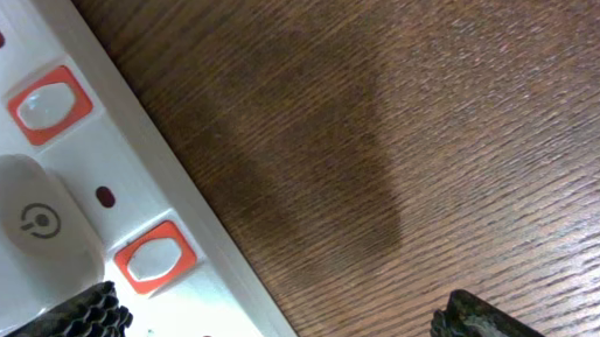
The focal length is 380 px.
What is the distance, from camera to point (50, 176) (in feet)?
0.34

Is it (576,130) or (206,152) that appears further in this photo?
(206,152)

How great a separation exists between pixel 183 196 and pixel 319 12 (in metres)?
0.07

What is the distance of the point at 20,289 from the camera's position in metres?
0.08

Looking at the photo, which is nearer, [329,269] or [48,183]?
[48,183]

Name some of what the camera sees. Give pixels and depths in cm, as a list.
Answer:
- white plug (9, 232): 8.2 cm
- power strip (114, 158): 10.8 cm

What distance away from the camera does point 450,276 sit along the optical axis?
0.12 m

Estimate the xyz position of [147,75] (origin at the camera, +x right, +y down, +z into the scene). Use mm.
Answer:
(-50, -31, 122)

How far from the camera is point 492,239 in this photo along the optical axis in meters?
0.11

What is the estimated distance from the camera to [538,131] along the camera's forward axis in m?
0.10

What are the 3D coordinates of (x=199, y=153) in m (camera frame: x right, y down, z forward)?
(-0.034, -0.005, 0.125)

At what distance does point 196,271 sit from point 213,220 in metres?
0.02

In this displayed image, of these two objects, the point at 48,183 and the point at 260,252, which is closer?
the point at 48,183

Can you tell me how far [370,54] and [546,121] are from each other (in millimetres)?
50

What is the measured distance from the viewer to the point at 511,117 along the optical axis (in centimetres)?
10.4

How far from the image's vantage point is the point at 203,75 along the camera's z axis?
0.12m

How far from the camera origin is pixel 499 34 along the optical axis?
10.0 cm
